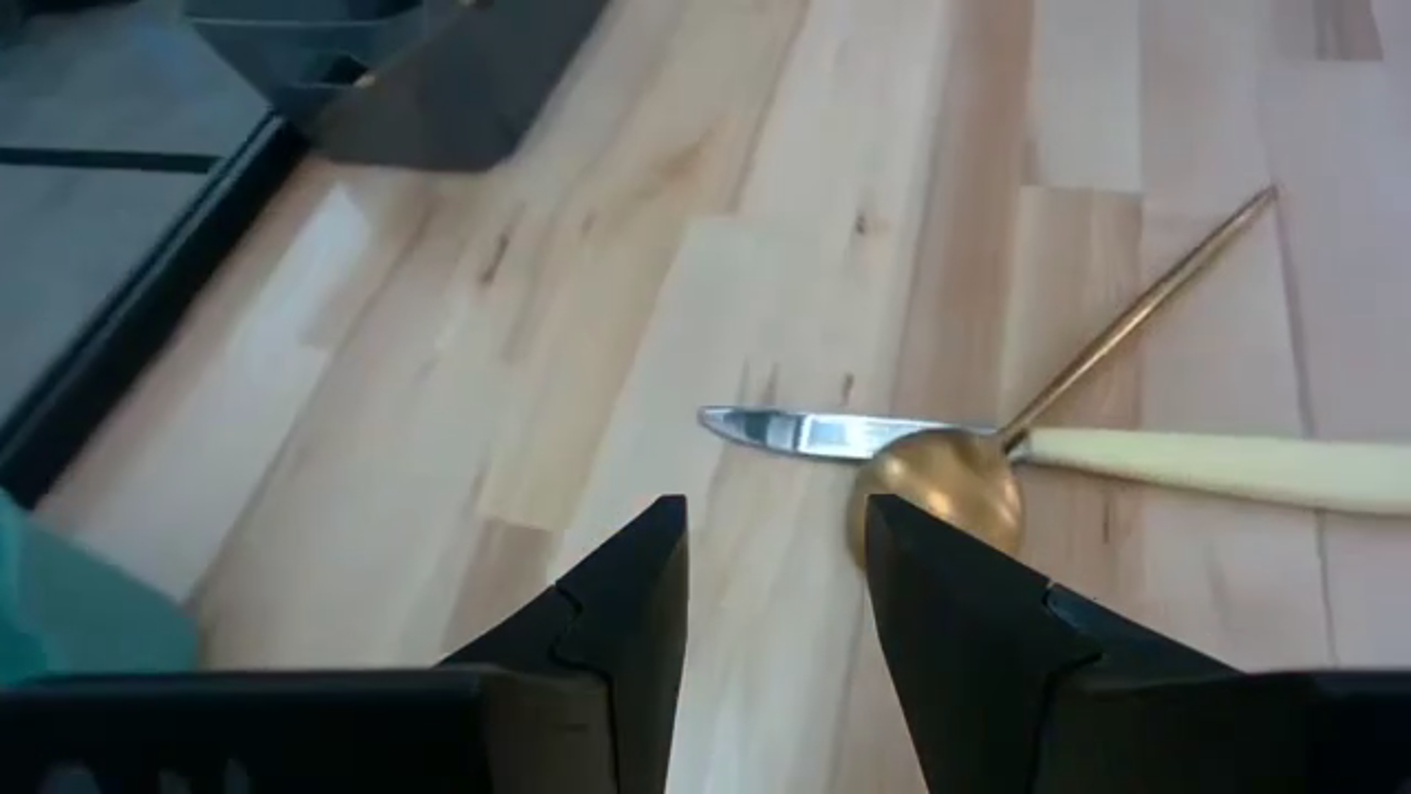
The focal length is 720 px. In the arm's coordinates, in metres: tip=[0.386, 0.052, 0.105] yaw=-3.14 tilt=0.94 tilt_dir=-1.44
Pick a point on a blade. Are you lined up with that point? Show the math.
Blade: at (834, 437)
Where the gripper would land if it went straight down: (815, 683)
Offset right in the picture ≈ 0.012 m
Offset up in the picture ≈ 0.076 m
Picture right, in the arm's axes = (cos(yaw), sin(yaw)) = (cos(-3.14), sin(-3.14)) = (-1.000, -0.002)
Picture up, in the arm's axes = (-sin(yaw), cos(yaw)) = (0.002, -1.000)
Move = offset right × picture right + offset up × picture up = 0.012 × (-1.000, -0.002) + 0.076 × (0.002, -1.000) = (-0.012, -0.076) m
Goal = tip + move = (0.386, 0.052) + (-0.012, -0.076) = (0.374, -0.024) m
Length of the move = √((-0.012)² + (-0.076)²) = 0.077 m
Lined up (within 0.02 m)? 0.077 ≥ 0.02, so no
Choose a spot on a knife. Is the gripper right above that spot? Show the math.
Knife: at (1330, 475)
Where the gripper would land if it went straight down: (815, 683)
Offset right in the picture ≈ 0.148 m
Offset up in the picture ≈ 0.048 m
Picture right, in the arm's axes = (cos(yaw), sin(yaw)) = (cos(-3.14), sin(-3.14)) = (-1.000, -0.002)
Picture up, in the arm's axes = (-sin(yaw), cos(yaw)) = (0.002, -1.000)
Move = offset right × picture right + offset up × picture up = 0.148 × (-1.000, -0.002) + 0.048 × (0.002, -1.000) = (-0.148, -0.048) m
Goal = tip + move = (0.386, 0.052) + (-0.148, -0.048) = (0.238, 0.004) m
Length of the move = √((-0.148)² + (-0.048)²) = 0.156 m
Lined up (within 0.02 m)? 0.156 ≥ 0.02, so no
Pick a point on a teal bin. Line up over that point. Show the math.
Teal bin: at (91, 620)
Where the gripper would land if it went straight down: (815, 683)
Offset right in the picture ≈ -0.196 m
Offset up in the picture ≈ 0.012 m
Picture right, in the arm's axes = (cos(yaw), sin(yaw)) = (cos(-3.14), sin(-3.14)) = (-1.000, -0.002)
Picture up, in the arm's axes = (-sin(yaw), cos(yaw)) = (0.002, -1.000)
Move = offset right × picture right + offset up × picture up = -0.196 × (-1.000, -0.002) + 0.012 × (0.002, -1.000) = (0.196, -0.012) m
Goal = tip + move = (0.386, 0.052) + (0.196, -0.012) = (0.582, 0.040) m
Length of the move = √(0.196² + (-0.012)²) = 0.196 m
Lined up before moving (within 0.02 m)? 0.196 ≥ 0.02, so no
